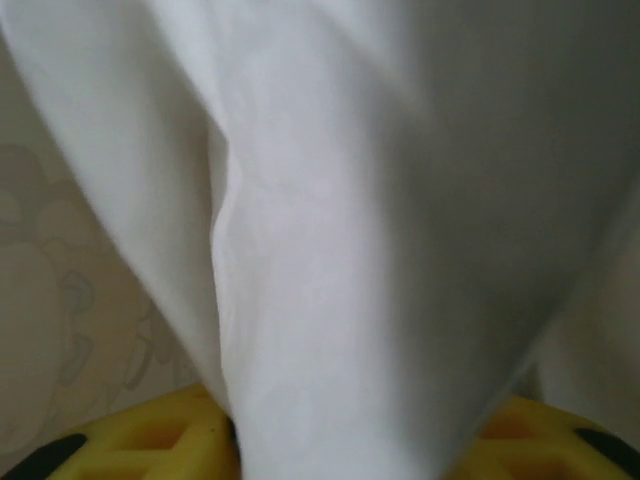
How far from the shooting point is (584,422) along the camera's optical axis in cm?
6.4

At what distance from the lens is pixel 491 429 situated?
68 mm

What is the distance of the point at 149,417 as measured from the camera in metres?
0.070

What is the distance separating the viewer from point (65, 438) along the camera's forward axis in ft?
0.204

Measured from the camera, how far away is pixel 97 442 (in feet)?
0.200

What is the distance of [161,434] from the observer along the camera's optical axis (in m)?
0.070

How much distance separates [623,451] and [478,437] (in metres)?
0.020

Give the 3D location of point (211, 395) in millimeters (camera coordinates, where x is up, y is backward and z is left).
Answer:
(-30, -75, 22)

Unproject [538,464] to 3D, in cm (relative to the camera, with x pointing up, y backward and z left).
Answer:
(-3.4, -5.8, -3.3)

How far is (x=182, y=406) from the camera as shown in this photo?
7.2cm

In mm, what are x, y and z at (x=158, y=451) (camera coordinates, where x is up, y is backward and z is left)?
(-32, -59, 25)

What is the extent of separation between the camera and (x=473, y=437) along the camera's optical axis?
2.40 inches

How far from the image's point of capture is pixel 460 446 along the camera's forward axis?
5.8 centimetres
